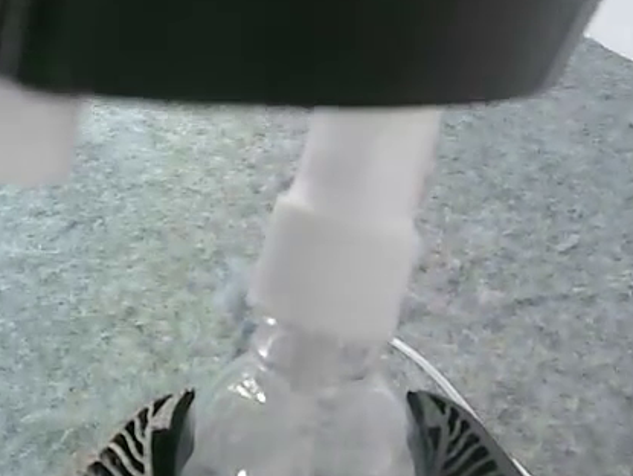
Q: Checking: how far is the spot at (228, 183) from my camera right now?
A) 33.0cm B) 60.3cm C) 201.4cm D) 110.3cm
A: A
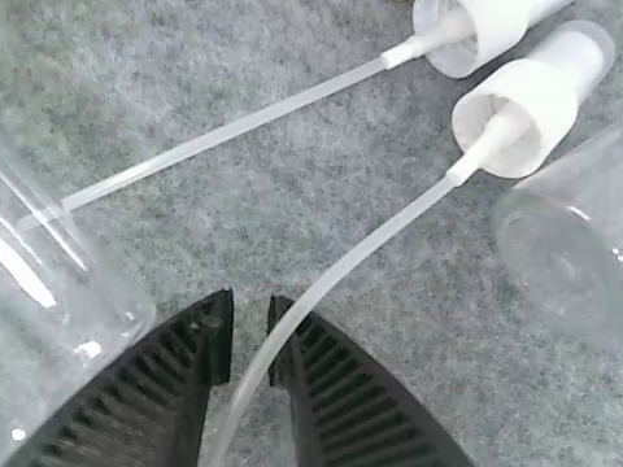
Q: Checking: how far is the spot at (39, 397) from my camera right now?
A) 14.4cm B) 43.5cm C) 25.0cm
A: A
